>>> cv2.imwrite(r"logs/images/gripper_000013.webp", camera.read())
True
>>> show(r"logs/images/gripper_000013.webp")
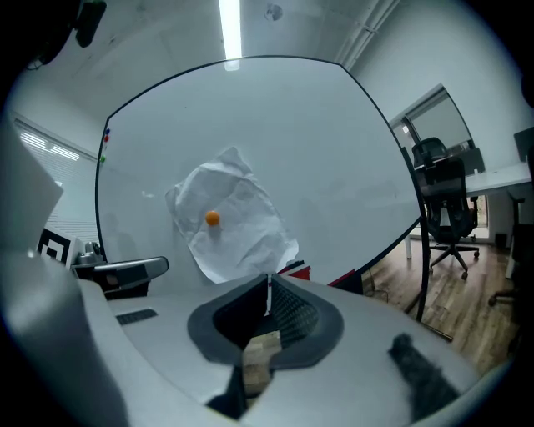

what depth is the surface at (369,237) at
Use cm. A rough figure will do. 30 centimetres
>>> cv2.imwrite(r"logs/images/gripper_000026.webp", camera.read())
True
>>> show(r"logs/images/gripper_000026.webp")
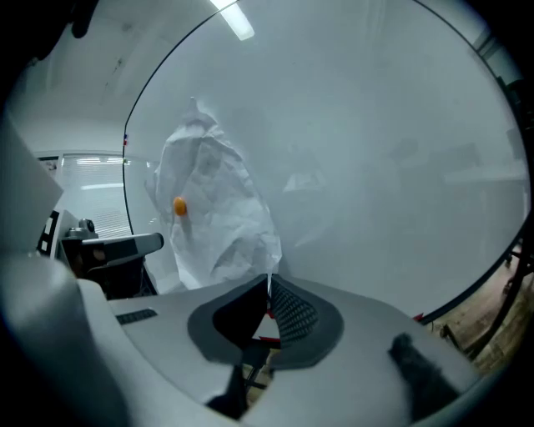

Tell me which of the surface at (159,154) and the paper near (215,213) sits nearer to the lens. the paper near (215,213)
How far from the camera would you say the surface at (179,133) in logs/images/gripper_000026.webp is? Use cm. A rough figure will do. 16 centimetres
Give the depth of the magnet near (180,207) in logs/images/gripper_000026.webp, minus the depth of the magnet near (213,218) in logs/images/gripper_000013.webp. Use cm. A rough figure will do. -8 centimetres
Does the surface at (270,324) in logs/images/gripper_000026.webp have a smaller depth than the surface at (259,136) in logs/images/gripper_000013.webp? yes
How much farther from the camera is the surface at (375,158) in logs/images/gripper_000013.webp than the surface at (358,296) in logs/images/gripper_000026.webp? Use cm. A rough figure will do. 21 centimetres
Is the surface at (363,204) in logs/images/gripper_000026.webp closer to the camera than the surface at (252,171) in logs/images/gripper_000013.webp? yes
